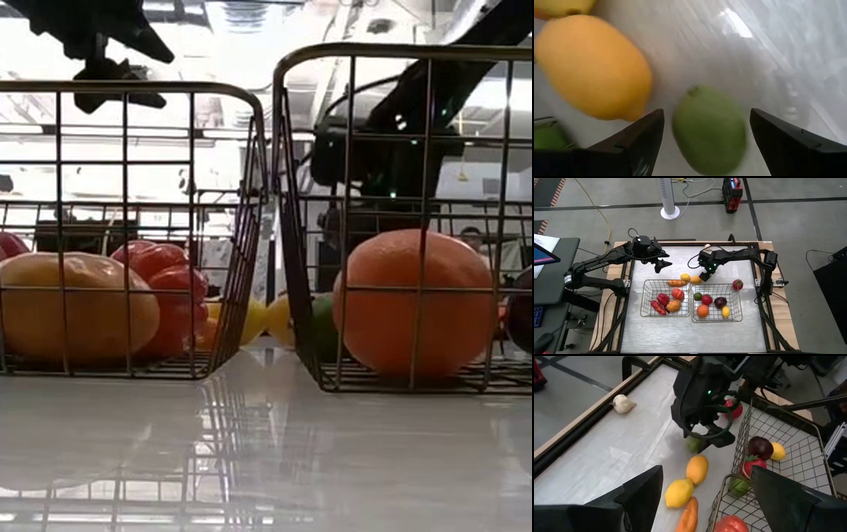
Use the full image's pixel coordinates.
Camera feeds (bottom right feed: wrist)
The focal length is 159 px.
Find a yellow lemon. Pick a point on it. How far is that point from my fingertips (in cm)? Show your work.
Where the fingertips would meet: at (706, 473), depth ≈ 11.0 cm
Yellow lemon: at (680, 493), depth ≈ 32.9 cm
Ahead = object depth − fingertip depth = 32.9 − 11.0 = 21.9 cm
Right of the fingertips ≈ -3.5 cm
Down from the fingertips ≈ 8.0 cm
Straight-line distance = √(ahead² + right² + down²) = √(21.9² + (-3.5)² + 8.0²) = 23.6 cm
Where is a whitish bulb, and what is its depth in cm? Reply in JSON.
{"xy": [623, 403], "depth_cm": 42.9}
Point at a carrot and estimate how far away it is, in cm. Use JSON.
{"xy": [688, 515], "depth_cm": 32.1}
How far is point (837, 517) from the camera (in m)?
0.05
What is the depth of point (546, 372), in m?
1.60
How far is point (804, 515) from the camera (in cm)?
6.1
